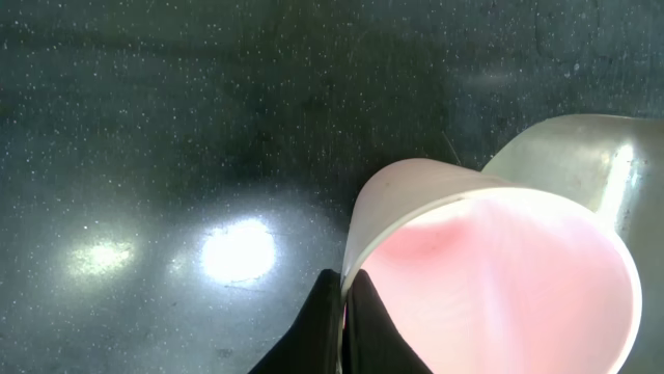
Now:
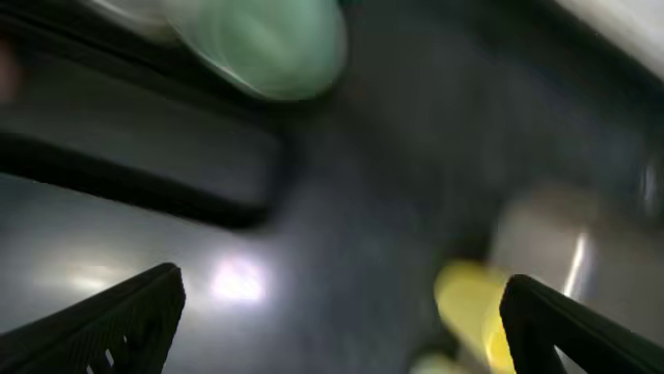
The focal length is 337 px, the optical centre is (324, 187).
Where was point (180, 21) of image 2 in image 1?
out of view
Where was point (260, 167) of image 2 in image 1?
out of view
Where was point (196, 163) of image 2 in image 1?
out of view
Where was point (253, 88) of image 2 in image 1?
out of view
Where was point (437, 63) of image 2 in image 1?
out of view
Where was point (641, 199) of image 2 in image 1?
out of view
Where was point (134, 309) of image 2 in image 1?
on the gripper
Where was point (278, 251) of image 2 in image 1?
out of view
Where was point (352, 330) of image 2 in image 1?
out of view
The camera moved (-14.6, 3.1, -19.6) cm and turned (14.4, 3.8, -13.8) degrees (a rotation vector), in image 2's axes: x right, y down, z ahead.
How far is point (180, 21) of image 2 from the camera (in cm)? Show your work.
Match in image 1: out of view, so can't triangulate
Depth ≈ 24.1 cm
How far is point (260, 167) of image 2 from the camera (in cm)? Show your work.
Match in image 1: out of view, so can't triangulate
Depth ≈ 27.1 cm
